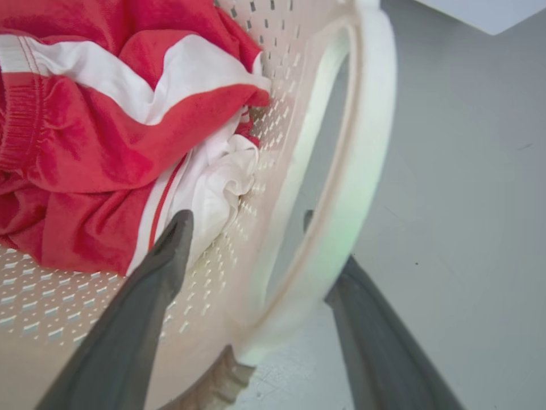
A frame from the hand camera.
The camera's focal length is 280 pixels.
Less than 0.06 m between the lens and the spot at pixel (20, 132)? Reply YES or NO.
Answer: NO
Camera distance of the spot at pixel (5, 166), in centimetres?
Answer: 15.8 cm
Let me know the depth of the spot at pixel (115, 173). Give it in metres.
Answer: 0.169 m
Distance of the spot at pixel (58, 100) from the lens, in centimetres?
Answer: 15.6 cm
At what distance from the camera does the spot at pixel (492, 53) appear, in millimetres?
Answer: 279 mm
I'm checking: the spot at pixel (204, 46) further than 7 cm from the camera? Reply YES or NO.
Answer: YES
